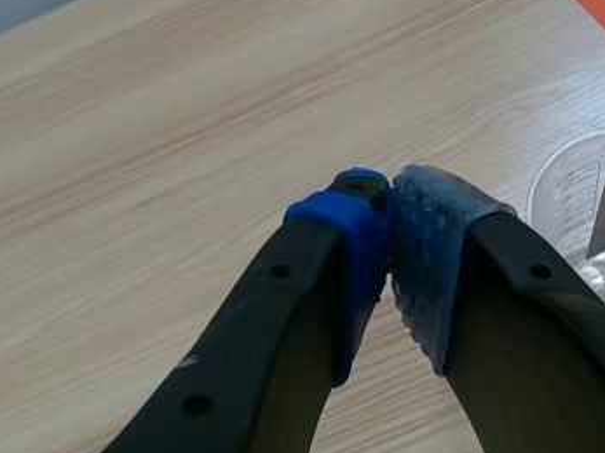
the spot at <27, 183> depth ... 20.0 inches
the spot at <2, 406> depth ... 16.6 inches
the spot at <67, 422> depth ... 15.9 inches
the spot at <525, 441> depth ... 3.5 inches
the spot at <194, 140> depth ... 19.2 inches
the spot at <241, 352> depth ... 3.0 inches
